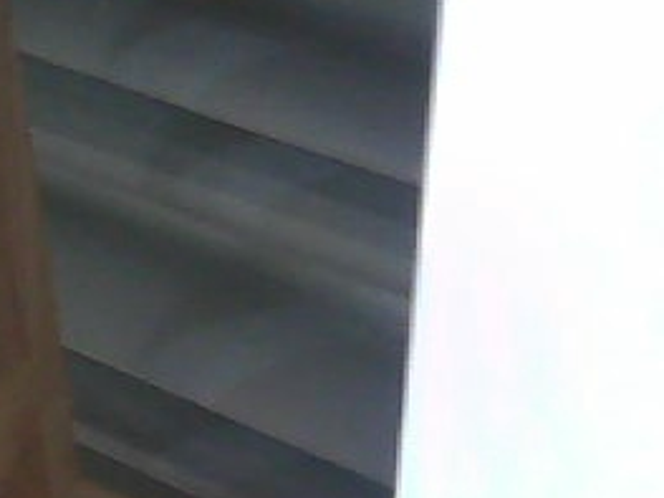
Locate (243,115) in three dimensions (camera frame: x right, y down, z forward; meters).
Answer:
(-0.040, -0.061, 0.580)

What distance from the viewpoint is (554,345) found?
0.100 metres

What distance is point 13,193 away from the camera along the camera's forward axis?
54.7 cm

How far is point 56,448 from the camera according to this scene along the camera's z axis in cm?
63.5

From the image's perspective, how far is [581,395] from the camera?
100mm

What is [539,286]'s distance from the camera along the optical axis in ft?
0.327

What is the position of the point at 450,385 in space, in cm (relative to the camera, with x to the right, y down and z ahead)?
(1.1, 1.3, 11.8)

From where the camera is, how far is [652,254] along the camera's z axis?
0.089 metres

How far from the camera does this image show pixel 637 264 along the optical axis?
0.090 metres

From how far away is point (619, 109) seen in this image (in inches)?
3.43

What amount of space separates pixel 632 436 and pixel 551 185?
20 millimetres

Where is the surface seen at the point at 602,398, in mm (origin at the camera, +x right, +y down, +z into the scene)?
(21, 12, 98)

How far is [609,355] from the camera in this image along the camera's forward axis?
9.5 cm
